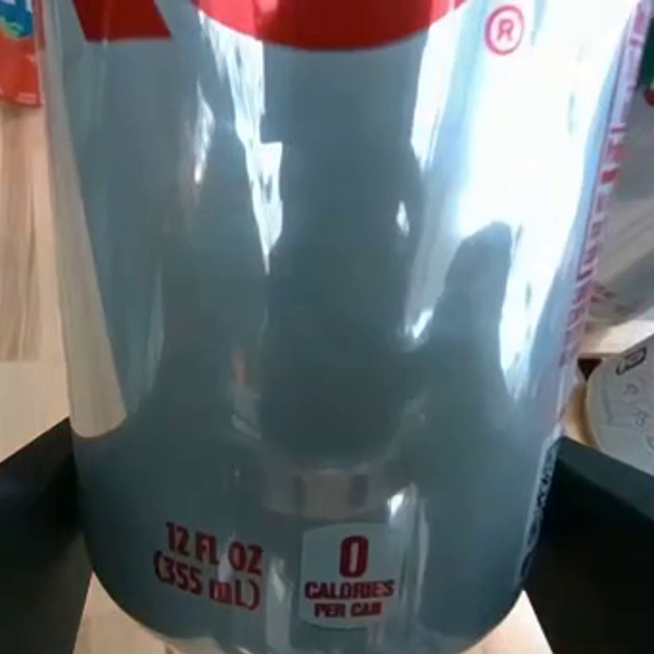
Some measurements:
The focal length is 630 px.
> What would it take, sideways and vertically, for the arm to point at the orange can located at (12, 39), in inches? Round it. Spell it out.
Six inches to the left, four inches up.
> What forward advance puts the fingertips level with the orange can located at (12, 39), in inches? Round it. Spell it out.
Twelve inches.
